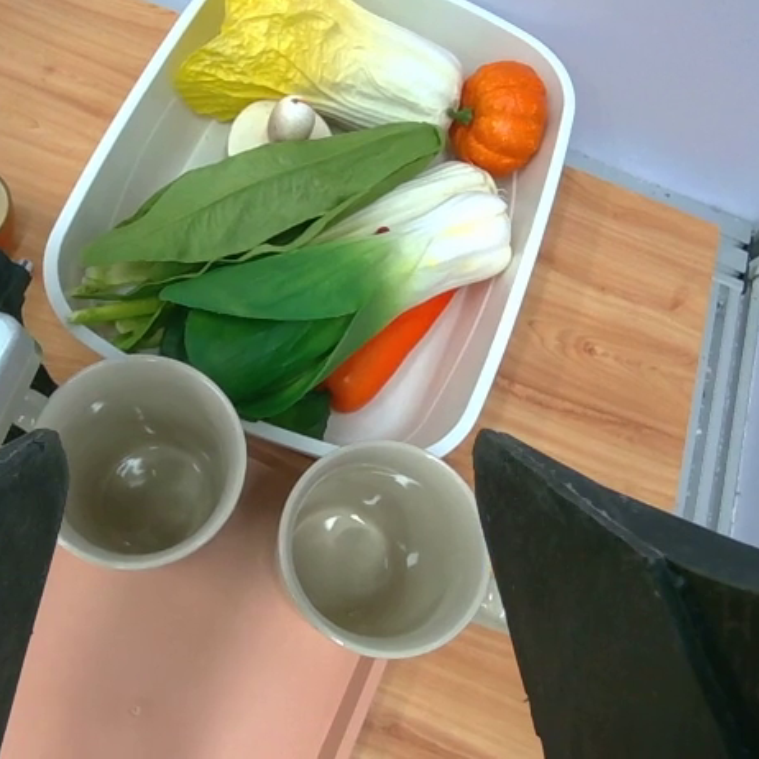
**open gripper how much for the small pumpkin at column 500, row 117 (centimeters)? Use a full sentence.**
The width of the small pumpkin at column 500, row 117 is 6.4 centimeters.

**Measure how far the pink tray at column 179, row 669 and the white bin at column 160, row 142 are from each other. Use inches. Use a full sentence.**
As the crow flies, the pink tray at column 179, row 669 to the white bin at column 160, row 142 is 13.7 inches.

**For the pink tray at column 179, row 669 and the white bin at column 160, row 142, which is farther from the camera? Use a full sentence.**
Of the two, the pink tray at column 179, row 669 and the white bin at column 160, row 142, the farther is the white bin.

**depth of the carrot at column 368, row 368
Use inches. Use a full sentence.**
The distance from the camera to the carrot at column 368, row 368 is 17.8 inches.

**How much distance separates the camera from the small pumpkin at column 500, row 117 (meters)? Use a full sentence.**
The z-distance from the camera to the small pumpkin at column 500, row 117 is 0.490 meters.

